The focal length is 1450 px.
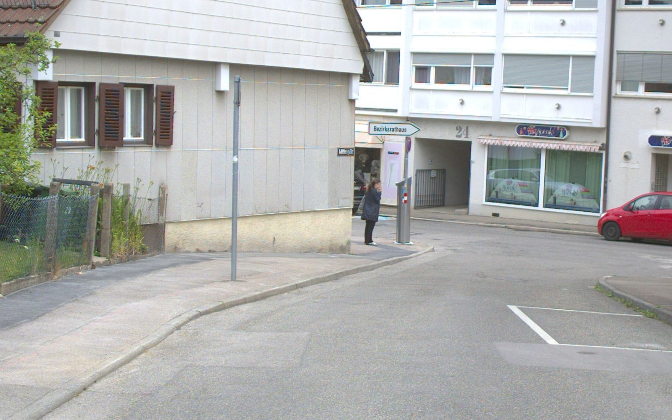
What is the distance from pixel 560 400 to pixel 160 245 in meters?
14.9

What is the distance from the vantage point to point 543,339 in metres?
16.0

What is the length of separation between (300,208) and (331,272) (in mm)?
4218

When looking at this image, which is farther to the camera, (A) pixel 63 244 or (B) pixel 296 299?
(B) pixel 296 299

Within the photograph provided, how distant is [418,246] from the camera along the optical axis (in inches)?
1445

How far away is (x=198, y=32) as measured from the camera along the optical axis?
2528 centimetres

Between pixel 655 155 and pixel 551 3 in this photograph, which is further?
pixel 551 3

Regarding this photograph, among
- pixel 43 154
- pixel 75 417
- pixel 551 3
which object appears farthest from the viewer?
pixel 551 3

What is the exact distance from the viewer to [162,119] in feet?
82.6

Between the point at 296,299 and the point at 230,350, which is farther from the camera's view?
the point at 296,299

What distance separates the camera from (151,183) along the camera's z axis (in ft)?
81.2

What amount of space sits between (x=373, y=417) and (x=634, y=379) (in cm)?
367

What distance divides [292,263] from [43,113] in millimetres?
7698

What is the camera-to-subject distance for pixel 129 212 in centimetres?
2251

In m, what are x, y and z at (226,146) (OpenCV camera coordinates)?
(-2.00, -1.15, 26.48)

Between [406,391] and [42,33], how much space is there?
12.9 m

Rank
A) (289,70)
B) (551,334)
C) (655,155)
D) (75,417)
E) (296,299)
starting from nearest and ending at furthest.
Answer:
(75,417), (551,334), (296,299), (289,70), (655,155)

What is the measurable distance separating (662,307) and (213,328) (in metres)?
7.62

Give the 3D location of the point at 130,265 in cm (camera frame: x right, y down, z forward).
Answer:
(-322, 86, 2258)

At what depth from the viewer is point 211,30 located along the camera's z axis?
25.7 m

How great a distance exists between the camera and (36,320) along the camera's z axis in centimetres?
1469

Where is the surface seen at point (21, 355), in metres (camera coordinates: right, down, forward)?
(-2.68, 1.23, 12.31)

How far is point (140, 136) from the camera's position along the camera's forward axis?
24.8m
